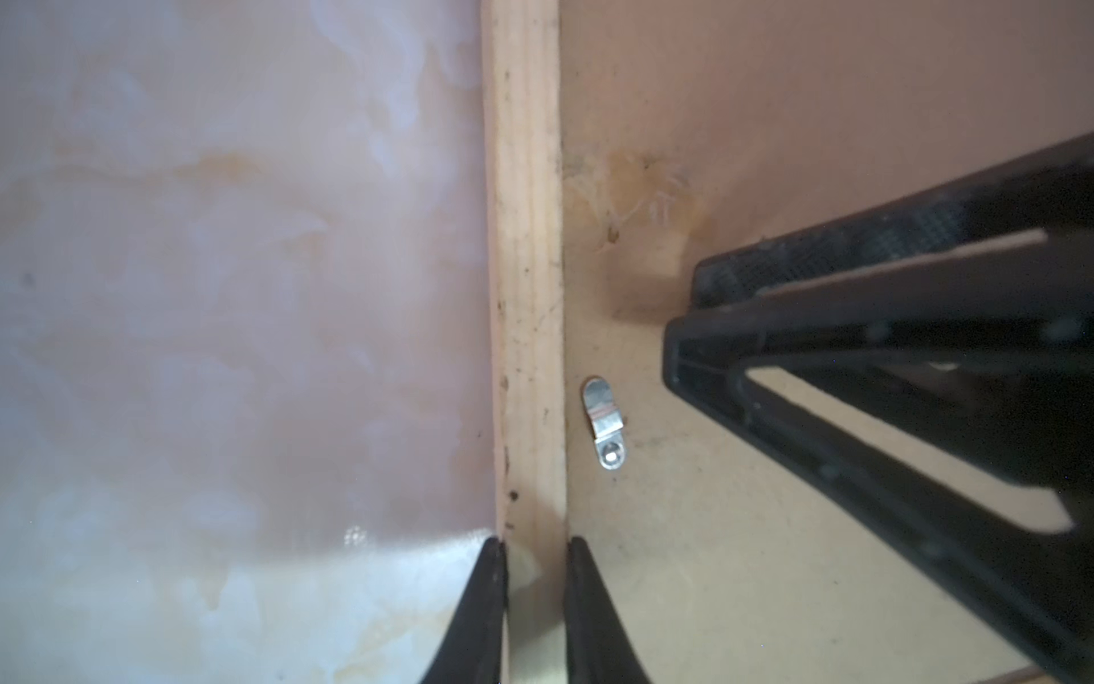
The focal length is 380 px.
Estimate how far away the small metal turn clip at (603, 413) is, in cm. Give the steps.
Actual size ≈ 2.7 cm
Opposite edges: (594, 376), (618, 468)
Size in pixels = √((618 − 594)² + (468 − 376)²) = 95 px
Depth = focal length × actual size / size in pixels = 380 × 2.7 / 95 = 10.8 cm
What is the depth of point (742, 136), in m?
0.104
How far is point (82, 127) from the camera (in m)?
0.090
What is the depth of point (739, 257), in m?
0.088
